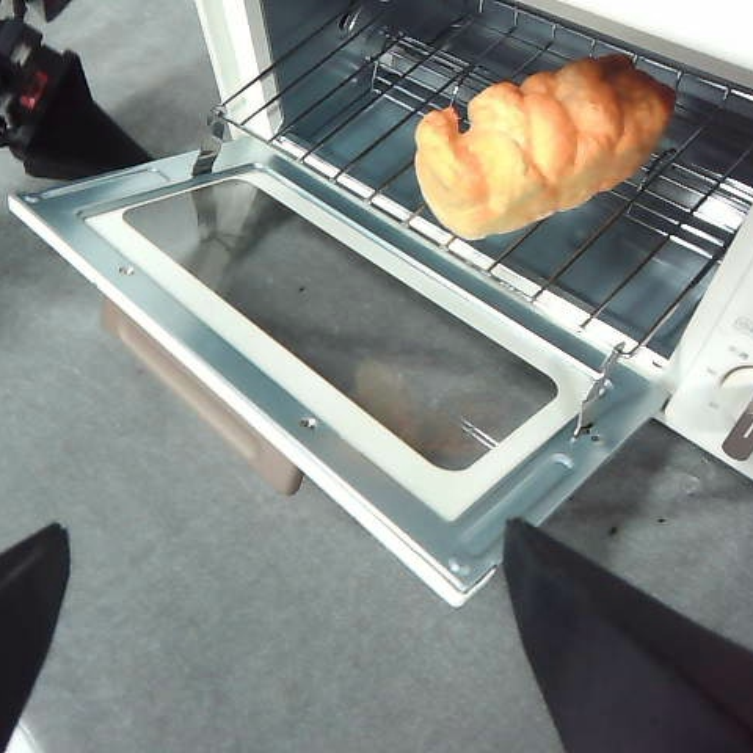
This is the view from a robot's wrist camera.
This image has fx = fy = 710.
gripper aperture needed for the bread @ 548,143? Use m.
I'd put it at 0.058 m.
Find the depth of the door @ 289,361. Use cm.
Maybe 28.9 cm.
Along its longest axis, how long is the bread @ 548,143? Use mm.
I'd put the bread @ 548,143 at 113 mm.
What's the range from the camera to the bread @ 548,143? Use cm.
About 29.1 cm.
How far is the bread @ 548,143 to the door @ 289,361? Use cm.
It comes to 13.8 cm.
